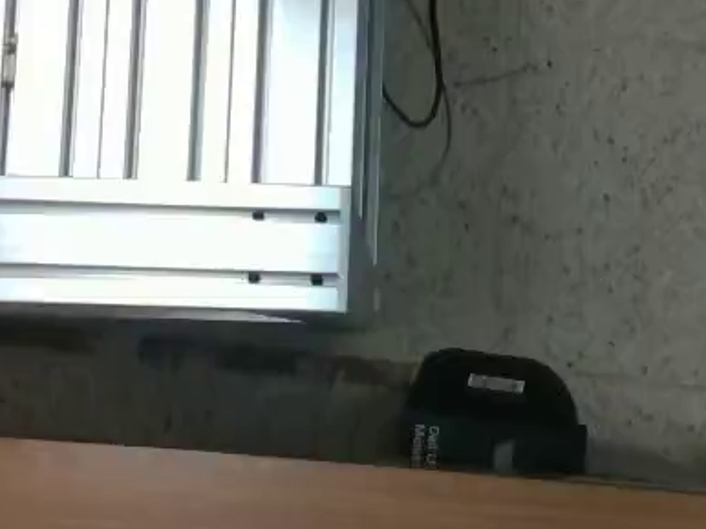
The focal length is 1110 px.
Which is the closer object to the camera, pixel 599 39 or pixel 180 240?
pixel 180 240

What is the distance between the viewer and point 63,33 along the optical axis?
592 millimetres

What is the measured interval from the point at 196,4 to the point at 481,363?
436mm

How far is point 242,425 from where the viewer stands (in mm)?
1323

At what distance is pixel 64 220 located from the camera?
58.1cm

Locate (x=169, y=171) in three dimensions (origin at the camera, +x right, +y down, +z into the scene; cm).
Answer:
(-9.6, -4.9, 58.9)

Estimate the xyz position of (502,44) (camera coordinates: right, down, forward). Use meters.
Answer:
(0.181, -0.267, 1.342)

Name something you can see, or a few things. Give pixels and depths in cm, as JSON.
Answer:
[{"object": "speckled floor", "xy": [670, 39], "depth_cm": 133.7}, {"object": "ribbed metal stand", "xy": [83, 39], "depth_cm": 59.5}, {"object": "small black box", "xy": [489, 418], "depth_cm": 89.4}]

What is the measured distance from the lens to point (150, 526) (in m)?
0.581

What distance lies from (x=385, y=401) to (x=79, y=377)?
35.8 cm

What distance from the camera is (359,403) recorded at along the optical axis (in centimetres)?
131.8

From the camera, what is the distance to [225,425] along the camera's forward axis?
4.344 feet

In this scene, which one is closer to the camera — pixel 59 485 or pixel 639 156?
pixel 59 485

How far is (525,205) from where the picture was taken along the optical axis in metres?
1.322

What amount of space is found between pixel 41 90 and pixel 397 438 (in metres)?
0.452

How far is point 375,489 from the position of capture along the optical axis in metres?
0.578

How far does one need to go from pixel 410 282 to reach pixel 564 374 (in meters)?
0.210
